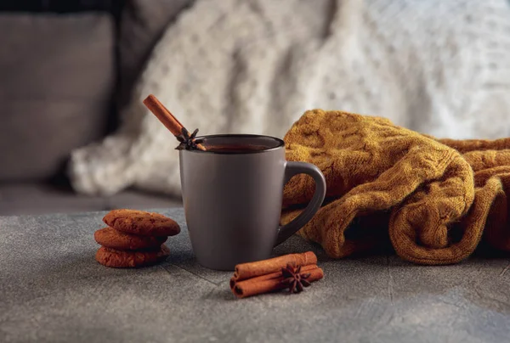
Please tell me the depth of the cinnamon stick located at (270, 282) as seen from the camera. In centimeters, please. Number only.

67.1

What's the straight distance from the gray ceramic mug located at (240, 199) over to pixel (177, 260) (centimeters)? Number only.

8.9

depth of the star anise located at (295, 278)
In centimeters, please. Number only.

67.4

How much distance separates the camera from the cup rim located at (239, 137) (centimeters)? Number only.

72.7

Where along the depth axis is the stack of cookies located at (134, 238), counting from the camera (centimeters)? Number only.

71.0

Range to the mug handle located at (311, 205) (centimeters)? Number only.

72.3

